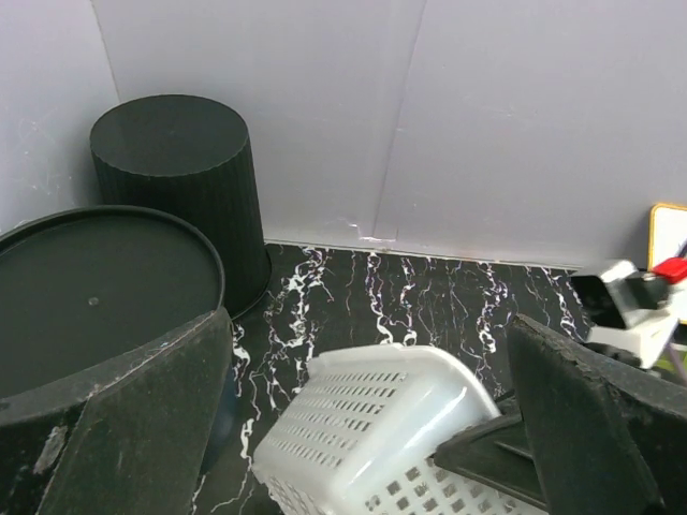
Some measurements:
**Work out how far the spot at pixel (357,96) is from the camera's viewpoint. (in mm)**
686 mm

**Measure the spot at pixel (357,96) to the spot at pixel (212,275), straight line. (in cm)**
37.2 cm

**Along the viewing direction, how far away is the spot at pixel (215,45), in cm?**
64.3 cm

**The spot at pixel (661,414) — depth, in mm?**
70 mm

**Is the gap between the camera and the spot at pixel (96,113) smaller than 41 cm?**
nope

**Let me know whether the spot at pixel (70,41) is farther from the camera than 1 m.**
nope

